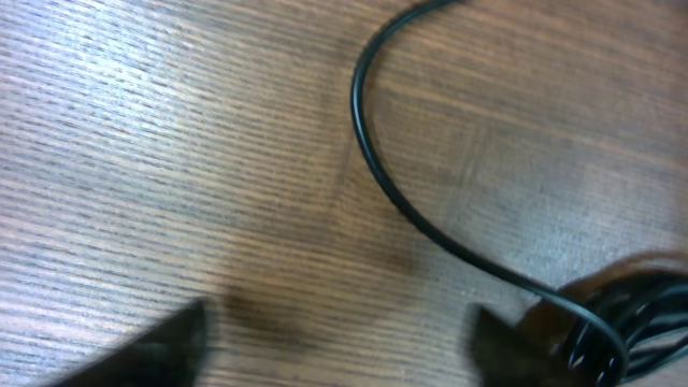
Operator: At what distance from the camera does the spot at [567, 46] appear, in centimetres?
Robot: 10.5
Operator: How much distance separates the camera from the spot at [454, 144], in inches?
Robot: 4.2
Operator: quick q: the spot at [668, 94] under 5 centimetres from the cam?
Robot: No
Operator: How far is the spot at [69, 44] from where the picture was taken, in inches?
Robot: 3.5
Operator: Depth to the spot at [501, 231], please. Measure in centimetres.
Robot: 11.2
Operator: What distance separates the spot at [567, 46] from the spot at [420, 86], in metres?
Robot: 0.048
